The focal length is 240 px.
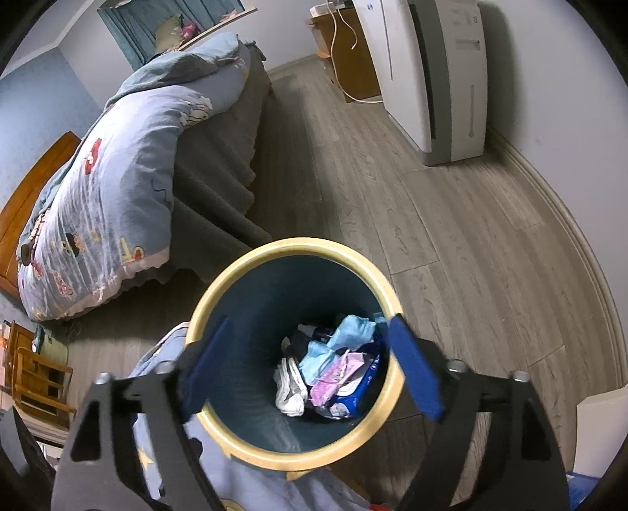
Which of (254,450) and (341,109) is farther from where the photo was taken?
(341,109)

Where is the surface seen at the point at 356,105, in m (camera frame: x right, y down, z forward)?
(0.225, -0.749, 1.003)

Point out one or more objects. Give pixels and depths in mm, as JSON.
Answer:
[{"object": "crumpled white tissue", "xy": [291, 387], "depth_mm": 342}, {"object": "bed", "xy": [118, 204], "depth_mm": 243}, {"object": "dark blue packet", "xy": [363, 389], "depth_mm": 307}, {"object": "light blue face mask", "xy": [345, 330], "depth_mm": 324}, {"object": "white air purifier", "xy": [436, 79], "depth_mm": 407}, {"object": "pink wrapper", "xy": [334, 379], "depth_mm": 329}]

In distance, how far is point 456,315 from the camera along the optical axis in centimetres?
41.2

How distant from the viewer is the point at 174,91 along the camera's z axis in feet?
1.051

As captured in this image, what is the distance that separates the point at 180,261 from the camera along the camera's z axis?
0.491 metres

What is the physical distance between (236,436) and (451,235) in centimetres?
57.1

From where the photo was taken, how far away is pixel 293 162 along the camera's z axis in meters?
0.873

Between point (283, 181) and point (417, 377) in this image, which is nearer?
point (417, 377)

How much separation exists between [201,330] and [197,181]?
0.265 meters

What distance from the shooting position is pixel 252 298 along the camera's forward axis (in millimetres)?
331

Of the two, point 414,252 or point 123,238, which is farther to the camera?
point 414,252

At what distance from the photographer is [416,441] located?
313 mm

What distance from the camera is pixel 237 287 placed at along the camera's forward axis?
31.2cm

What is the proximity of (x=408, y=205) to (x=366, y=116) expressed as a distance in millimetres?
581

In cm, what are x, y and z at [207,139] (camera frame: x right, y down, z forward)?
(-23.6, -26.9, 46.6)

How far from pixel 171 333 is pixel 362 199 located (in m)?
0.573

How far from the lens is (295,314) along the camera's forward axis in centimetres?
40.3
